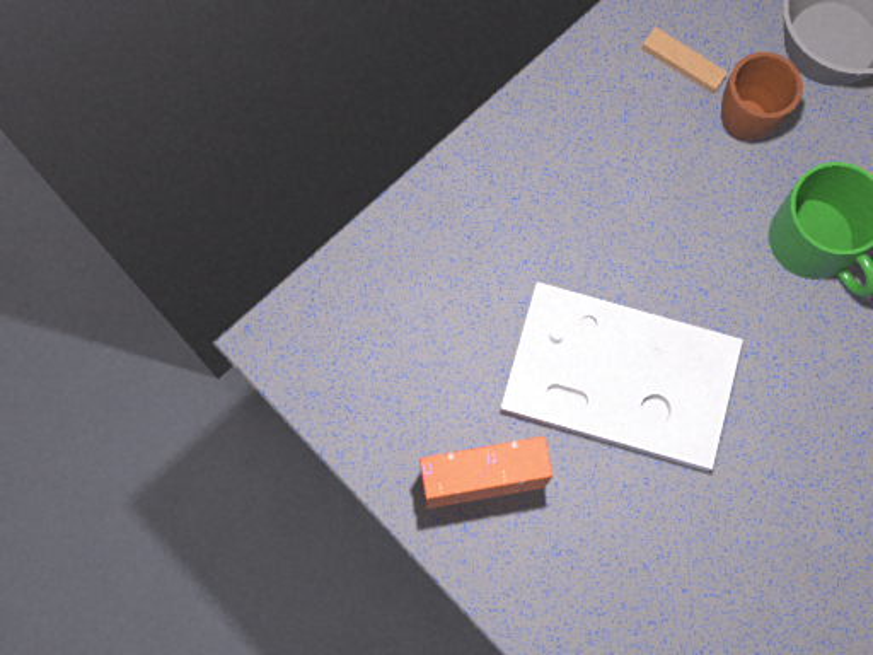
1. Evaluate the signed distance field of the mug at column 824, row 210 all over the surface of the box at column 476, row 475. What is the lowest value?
28 centimetres
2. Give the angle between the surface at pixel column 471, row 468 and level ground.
0°
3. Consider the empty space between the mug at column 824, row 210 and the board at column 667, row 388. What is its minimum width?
8 centimetres
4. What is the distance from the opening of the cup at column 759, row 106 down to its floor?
7 centimetres
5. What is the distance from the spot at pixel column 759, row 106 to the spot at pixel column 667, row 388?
29 centimetres
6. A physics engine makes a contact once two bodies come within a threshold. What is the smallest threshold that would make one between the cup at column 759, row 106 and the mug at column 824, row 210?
5 centimetres
